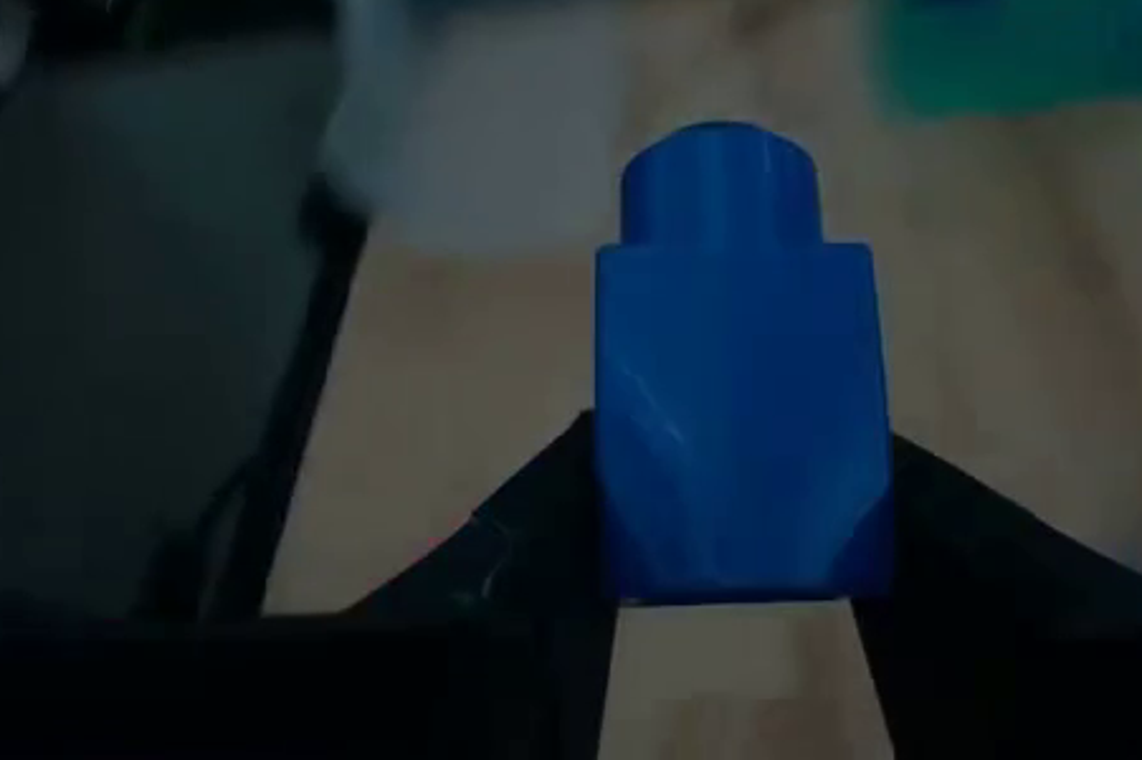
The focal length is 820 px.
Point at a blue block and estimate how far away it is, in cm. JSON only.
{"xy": [743, 452], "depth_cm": 8.2}
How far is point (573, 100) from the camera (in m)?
0.449
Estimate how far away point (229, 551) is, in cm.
32.0
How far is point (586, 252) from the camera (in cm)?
38.4
